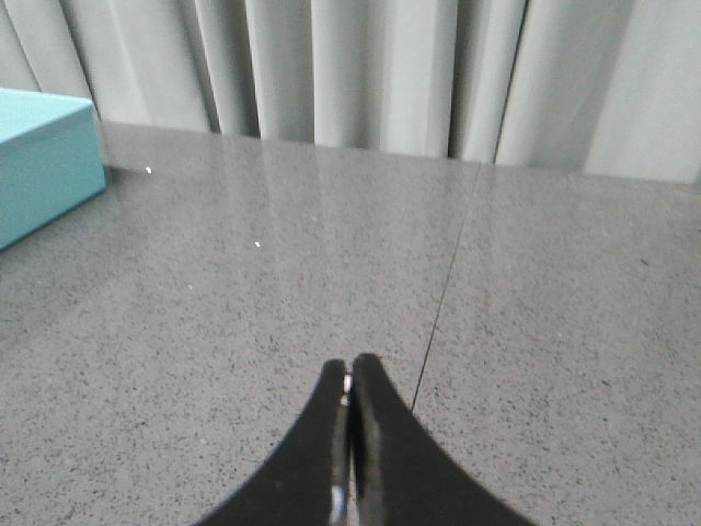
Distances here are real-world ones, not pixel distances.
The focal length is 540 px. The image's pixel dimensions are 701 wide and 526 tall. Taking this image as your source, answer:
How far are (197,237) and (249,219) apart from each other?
58 mm

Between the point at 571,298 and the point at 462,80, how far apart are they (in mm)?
333

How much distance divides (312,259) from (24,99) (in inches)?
16.24

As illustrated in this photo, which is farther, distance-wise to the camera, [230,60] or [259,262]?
[230,60]

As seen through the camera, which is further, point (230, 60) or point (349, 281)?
point (230, 60)

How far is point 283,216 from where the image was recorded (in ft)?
1.910

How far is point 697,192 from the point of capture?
604 mm

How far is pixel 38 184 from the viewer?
547 mm

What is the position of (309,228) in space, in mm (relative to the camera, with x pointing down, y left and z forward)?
(-23, 39, 559)

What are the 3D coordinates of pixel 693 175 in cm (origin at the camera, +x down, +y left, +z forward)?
(-8.6, -40.1, 63.0)

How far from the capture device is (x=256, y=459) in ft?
1.079

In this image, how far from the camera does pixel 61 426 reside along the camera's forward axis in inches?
13.91

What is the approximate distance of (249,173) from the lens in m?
0.673

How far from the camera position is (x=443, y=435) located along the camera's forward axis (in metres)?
0.341

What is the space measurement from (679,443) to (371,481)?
0.338m

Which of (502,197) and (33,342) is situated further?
(502,197)

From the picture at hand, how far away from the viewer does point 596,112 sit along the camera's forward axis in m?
0.658
